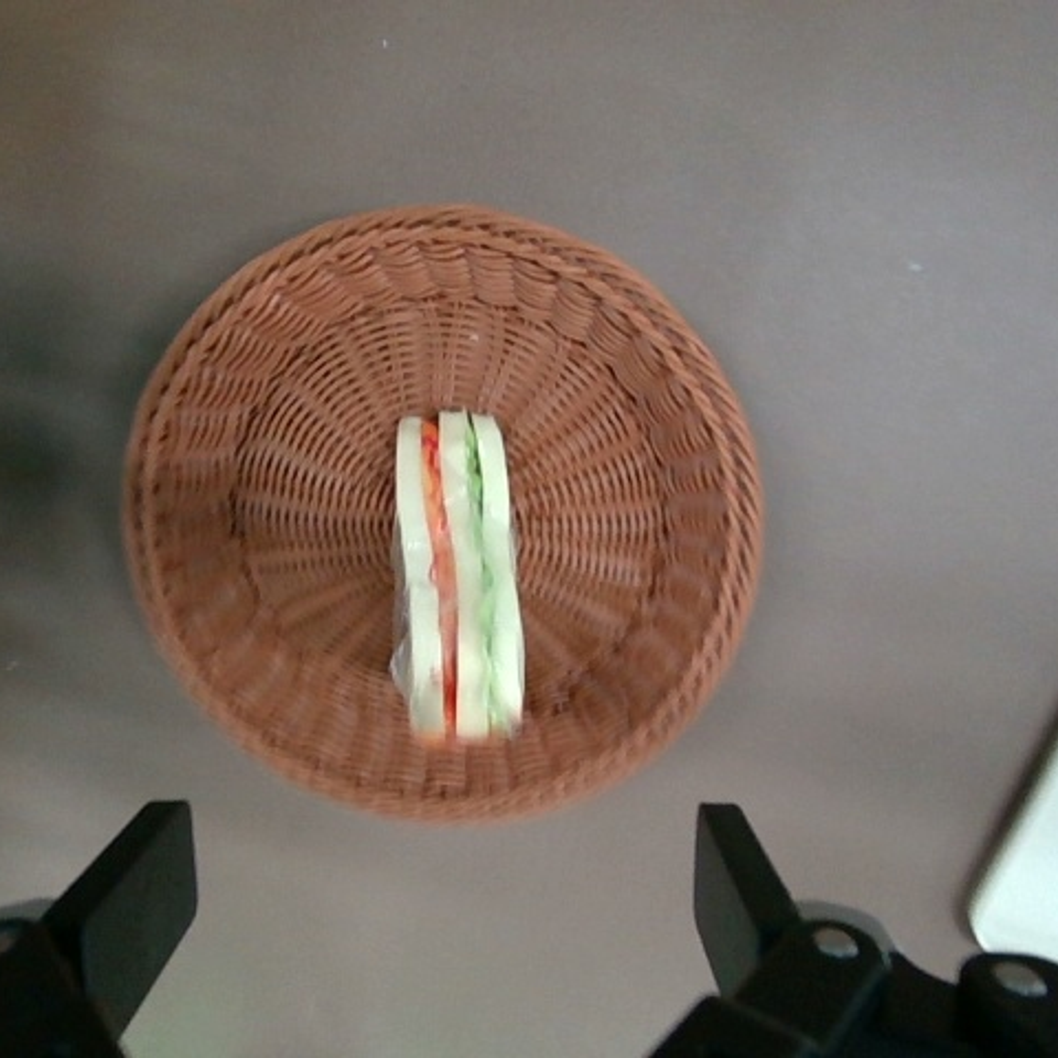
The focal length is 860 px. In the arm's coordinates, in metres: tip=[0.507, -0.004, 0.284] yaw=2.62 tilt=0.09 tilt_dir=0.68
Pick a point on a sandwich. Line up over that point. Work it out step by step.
Sandwich: at (459, 580)
Spot straight below the gripper: (501, 533)
Error right in the image ≈ -0.018 m
Error up in the image ≈ -0.017 m
Image right, in the arm's axes = (cos(yaw), sin(yaw)) = (cos(2.62), sin(2.62)) = (-0.867, 0.498)
Image up, in the arm's axes = (-sin(yaw), cos(yaw)) = (-0.498, -0.867)
Move = error right · image right + error up · image up = -0.018 · (-0.867, 0.498) + (-0.017) · (-0.498, -0.867) = (0.024, 0.006) m
Goal = tip + move = (0.507, -0.004) + (0.024, 0.006) = (0.531, 0.002) m
Length of the move = √(0.024² + 0.006²) = 0.025 m
Lined up to begin with (within 0.02 m)? 0.025 ≥ 0.02, so no
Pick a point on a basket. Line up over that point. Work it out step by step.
Basket: at (245, 508)
Spot straight below the gripper: (501, 533)
Error right in the image ≈ -0.135 m
Error up in the image ≈ -0.002 m
Image right, in the arm's axes = (cos(yaw), sin(yaw)) = (cos(2.62), sin(2.62)) = (-0.867, 0.498)
Image up, in the arm's axes = (-sin(yaw), cos(yaw)) = (-0.498, -0.867)
Move = error right · image right + error up · image up = -0.135 · (-0.867, 0.498) + (-0.002) · (-0.498, -0.867) = (0.118, -0.065) m
Goal = tip + move = (0.507, -0.004) + (0.118, -0.065) = (0.625, -0.069) m
Length of the move = √(0.118² + (-0.065)²) = 0.135 m
Lined up to begin with (within 0.02 m)? 0.135 ≥ 0.02, so no
